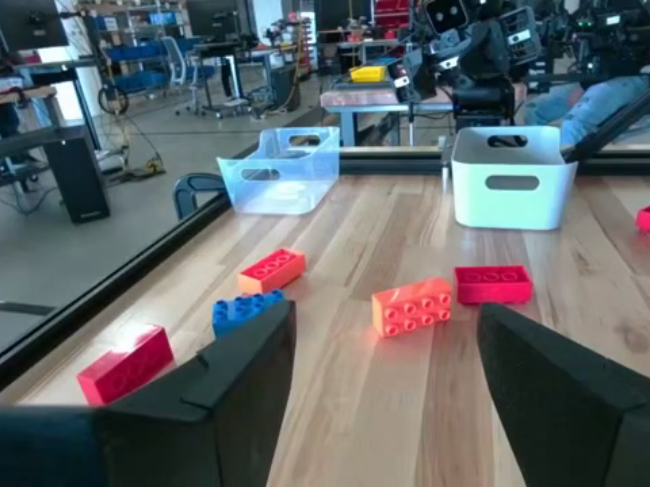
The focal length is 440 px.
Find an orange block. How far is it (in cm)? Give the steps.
Position in the image: (410, 306)
Opposite edges: (374, 317), (450, 296)
Apparent span = sqrt((450 - 374)**2 + (317 - 296)**2) = 79 px
Physical span ~ 6.5 cm
Distance = focal length * physical span / apparent span = 440 * 6.5 / 79 = 36.2 cm
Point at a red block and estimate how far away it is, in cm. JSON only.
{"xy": [125, 369], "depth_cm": 31.2}
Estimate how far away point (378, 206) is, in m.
0.622
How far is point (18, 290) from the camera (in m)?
2.207
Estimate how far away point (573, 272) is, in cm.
42.9
